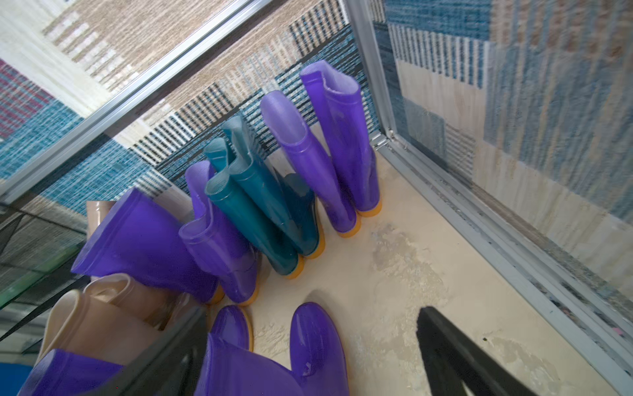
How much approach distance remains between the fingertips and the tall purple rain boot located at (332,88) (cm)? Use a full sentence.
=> The fingertips would come level with the tall purple rain boot located at (332,88) after a forward move of 27.2 cm.
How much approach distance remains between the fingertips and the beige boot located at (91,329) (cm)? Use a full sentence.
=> The fingertips would come level with the beige boot located at (91,329) after a forward move of 13.1 cm.
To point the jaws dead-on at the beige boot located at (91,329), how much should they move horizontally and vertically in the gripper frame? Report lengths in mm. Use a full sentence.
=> To center the beige boot located at (91,329) on the tool axis, the gripper moves 306 mm to the left and 200 mm down.
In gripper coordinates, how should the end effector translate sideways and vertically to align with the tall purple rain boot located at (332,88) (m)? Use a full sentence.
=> In the gripper frame, pointing the fingers straight at the tall purple rain boot located at (332,88) calls for a shift of 0.025 m to the right and 0.075 m up.
